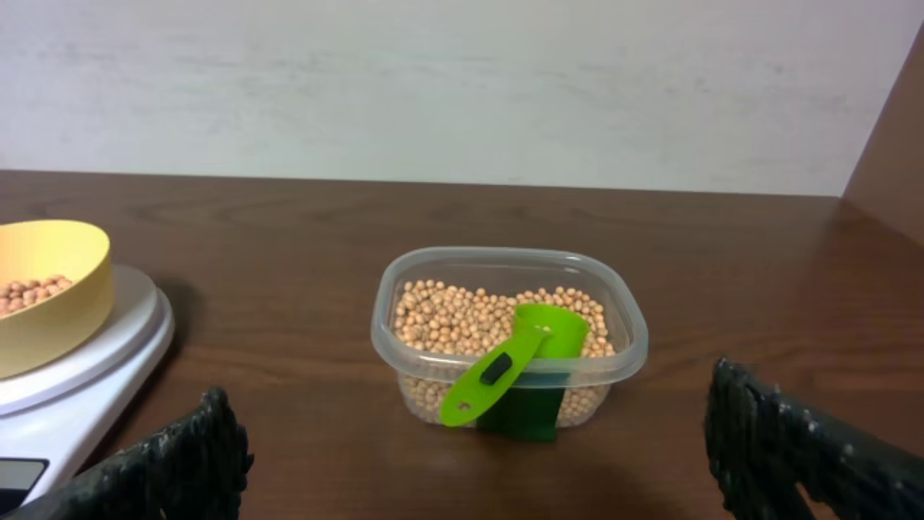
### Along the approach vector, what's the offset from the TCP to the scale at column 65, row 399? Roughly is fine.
14 centimetres

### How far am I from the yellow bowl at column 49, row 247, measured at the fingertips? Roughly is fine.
36 centimetres

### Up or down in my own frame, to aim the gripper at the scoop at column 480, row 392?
Down

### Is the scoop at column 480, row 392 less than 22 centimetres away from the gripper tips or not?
Yes

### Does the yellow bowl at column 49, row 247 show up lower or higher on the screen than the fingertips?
Higher

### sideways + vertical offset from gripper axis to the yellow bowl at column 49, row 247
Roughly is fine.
Left 28 centimetres, then down 6 centimetres

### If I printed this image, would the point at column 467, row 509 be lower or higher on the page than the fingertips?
Lower

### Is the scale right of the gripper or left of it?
Left

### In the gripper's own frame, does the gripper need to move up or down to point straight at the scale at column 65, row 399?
Down

